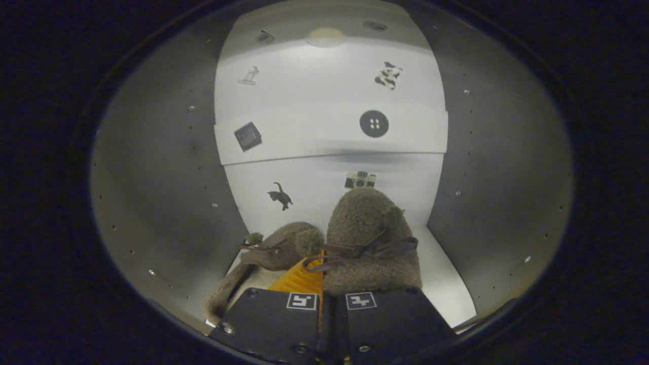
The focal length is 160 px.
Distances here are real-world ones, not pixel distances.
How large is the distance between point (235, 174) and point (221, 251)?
144 mm

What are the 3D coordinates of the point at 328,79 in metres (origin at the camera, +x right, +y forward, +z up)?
(-0.001, 0.174, 0.160)

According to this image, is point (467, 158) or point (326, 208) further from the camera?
point (326, 208)

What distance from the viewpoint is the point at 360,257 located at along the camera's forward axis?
0.104 meters

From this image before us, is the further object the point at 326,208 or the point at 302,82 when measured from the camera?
the point at 326,208

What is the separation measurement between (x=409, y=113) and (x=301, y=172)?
0.598ft

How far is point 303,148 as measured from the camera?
0.700 feet

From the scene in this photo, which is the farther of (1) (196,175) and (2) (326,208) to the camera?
(2) (326,208)

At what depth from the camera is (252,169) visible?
0.228 metres

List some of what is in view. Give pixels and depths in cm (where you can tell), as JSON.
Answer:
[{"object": "orange ribbed sole", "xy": [299, 279]}, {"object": "round button", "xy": [374, 123], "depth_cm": 19.7}, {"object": "fuzzy brown shoe", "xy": [372, 244]}, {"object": "shoe cabinet", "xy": [162, 177]}, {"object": "white cabinet floor", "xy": [446, 284]}, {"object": "dark square", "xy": [248, 136], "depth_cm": 20.7}]

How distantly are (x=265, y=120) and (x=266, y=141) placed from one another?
0.034 meters

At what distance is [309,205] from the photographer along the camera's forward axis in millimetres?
249

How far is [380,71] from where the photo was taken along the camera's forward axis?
164mm

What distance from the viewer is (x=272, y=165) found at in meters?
0.225

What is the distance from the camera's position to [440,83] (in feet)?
0.513

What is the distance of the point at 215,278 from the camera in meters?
0.150

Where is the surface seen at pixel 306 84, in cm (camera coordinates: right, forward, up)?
(-3.1, 17.8, 15.3)

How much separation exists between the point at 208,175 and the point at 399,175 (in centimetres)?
28.0
